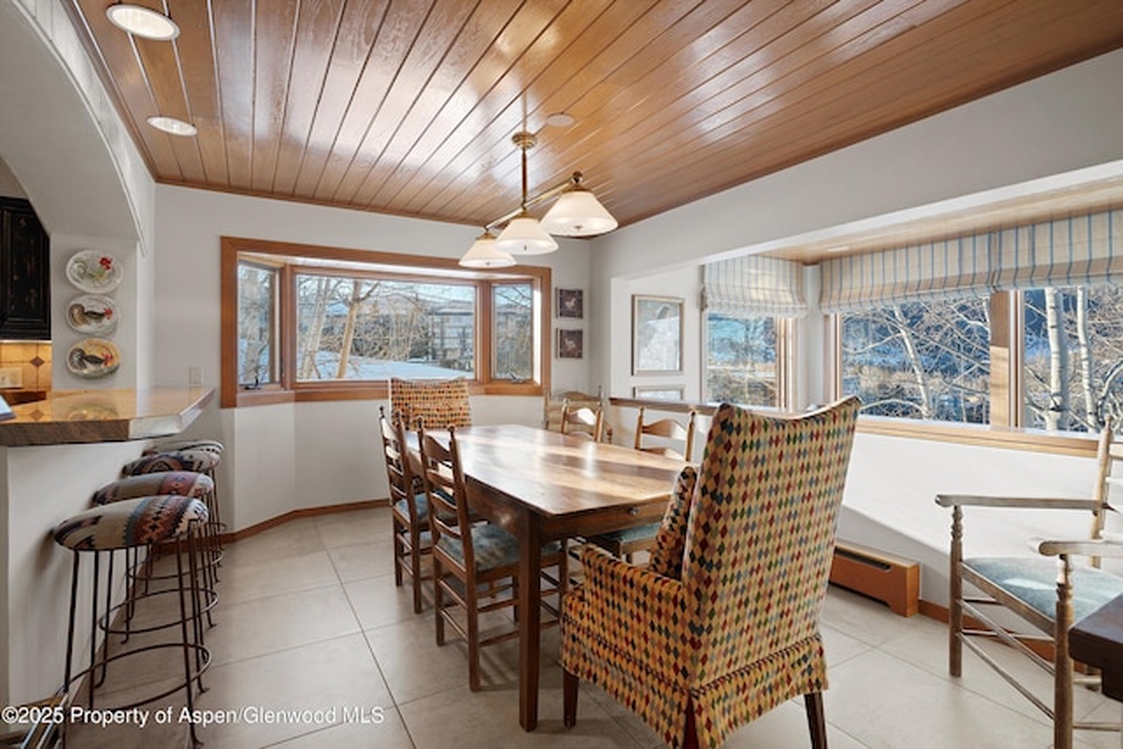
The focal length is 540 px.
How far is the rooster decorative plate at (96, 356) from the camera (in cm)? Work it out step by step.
Edge pixels: (66, 359), (120, 359)
Physical span ≈ 28.9 cm
Span in pixels = 120 − 66 = 54 px
Distance from the camera = focal length × physical span / span in pixels = 540 × 28.9 / 54 = 289.0 cm
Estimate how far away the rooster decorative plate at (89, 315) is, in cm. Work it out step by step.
Edge pixels: (66, 315), (118, 315)
Physical span ≈ 27.6 cm
Span in pixels = 118 − 66 = 52 px
Distance from the camera = focal length × physical span / span in pixels = 540 × 27.6 / 52 = 286.6 cm
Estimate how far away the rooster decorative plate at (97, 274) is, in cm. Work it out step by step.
Edge pixels: (64, 271), (122, 272)
Physical span ≈ 31.0 cm
Span in pixels = √((122 − 64)² + (272 − 271)²) = 58 px
Distance from the camera = focal length × physical span / span in pixels = 540 × 31.0 / 58 = 288.6 cm
